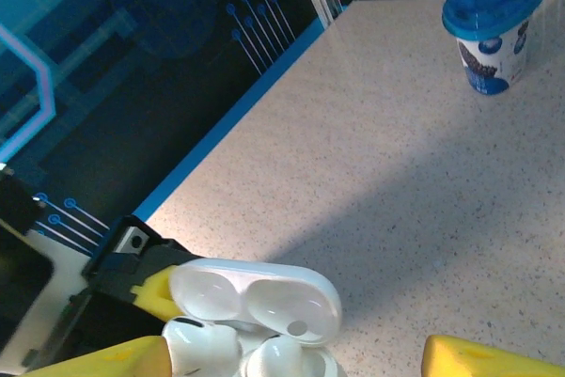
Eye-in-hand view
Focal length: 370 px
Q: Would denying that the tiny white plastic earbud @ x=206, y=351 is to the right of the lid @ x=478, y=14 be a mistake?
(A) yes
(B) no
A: (B)
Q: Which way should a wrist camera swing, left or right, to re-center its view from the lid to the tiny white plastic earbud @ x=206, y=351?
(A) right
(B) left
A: (B)
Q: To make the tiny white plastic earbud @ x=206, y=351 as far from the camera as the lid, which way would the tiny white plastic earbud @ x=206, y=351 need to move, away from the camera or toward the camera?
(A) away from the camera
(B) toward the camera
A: (A)
